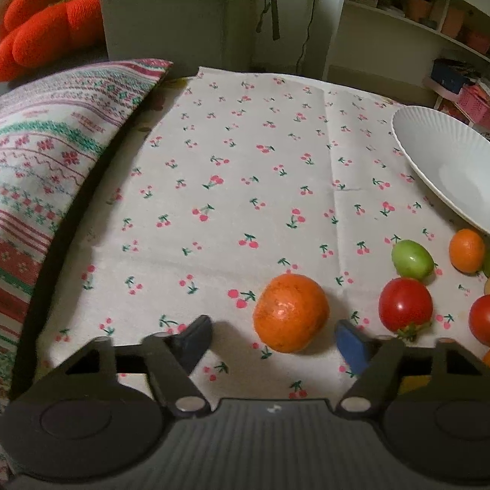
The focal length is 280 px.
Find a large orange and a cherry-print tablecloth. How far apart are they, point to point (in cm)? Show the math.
Large orange: at (290, 311), depth ~ 13.5 cm
Cherry-print tablecloth: at (244, 158), depth ~ 24.5 cm
Difference across the image ~ 12.2 cm
Depth difference = 24.5 - 13.5 = 11.0 cm
Straight-line distance = sqrt(difference across the image**2 + depth difference**2) = sqrt(12.2**2 + 11.0**2) = 16.4 cm
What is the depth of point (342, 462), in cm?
4.2
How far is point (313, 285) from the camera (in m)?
0.146
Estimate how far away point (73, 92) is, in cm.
19.7
